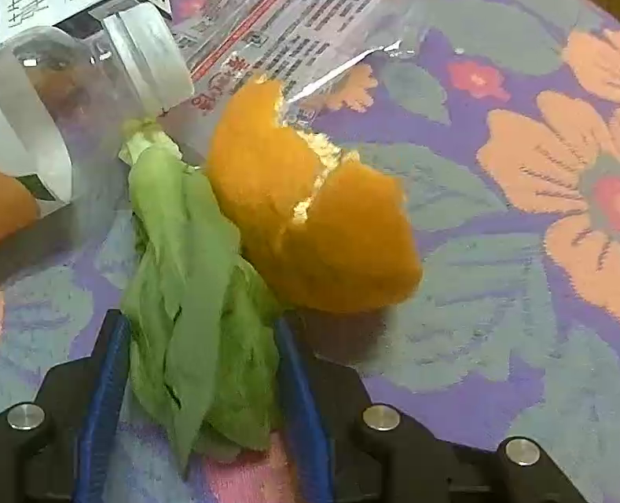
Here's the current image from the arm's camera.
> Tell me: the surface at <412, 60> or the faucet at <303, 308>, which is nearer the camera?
Faucet not found.
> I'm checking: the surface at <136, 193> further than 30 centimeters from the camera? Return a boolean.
False
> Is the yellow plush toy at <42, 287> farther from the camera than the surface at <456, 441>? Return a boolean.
Not visible.
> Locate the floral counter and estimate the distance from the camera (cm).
<601, 187>, 16.4 centimeters
